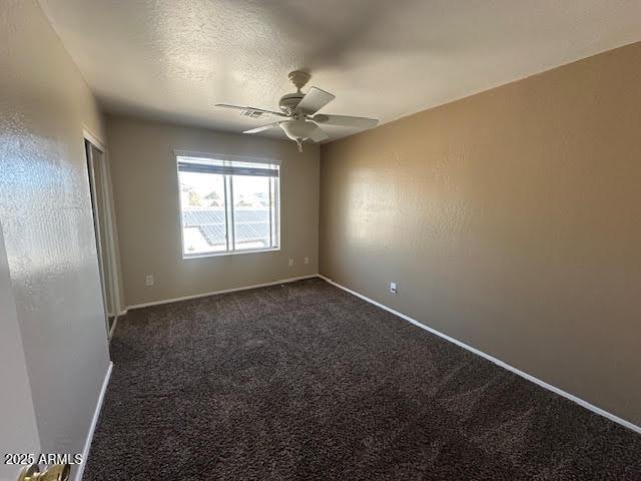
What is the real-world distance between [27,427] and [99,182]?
3099 mm

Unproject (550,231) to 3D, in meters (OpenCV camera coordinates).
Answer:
(1.71, -0.06, 2.09)

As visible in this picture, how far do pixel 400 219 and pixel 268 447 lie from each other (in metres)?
2.57

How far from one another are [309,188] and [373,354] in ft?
9.52

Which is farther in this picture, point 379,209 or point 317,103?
point 379,209

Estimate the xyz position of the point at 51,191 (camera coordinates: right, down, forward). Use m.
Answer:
(-1.31, -0.24, 1.37)

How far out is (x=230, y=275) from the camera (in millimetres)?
4195

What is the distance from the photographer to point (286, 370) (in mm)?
2359

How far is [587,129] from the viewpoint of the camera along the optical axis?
186 cm

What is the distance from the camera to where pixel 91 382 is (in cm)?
177

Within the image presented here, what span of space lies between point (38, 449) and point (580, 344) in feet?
9.26

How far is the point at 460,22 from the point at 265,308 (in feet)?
10.8

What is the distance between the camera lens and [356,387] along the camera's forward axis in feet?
7.06

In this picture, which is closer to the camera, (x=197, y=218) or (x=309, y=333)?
(x=309, y=333)

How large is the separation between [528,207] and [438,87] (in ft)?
4.02

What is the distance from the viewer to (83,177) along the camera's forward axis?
1.98 meters

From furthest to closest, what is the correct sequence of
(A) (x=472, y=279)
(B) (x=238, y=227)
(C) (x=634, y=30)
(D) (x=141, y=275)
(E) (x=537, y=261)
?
(B) (x=238, y=227)
(D) (x=141, y=275)
(A) (x=472, y=279)
(E) (x=537, y=261)
(C) (x=634, y=30)

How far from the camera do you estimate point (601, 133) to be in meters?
1.80

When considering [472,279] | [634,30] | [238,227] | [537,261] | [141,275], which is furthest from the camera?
[238,227]

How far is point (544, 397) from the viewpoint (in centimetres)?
206

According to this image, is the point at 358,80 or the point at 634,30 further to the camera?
the point at 358,80

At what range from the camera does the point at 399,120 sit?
326cm

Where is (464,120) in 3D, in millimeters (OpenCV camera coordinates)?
(1329, -1107, 2590)
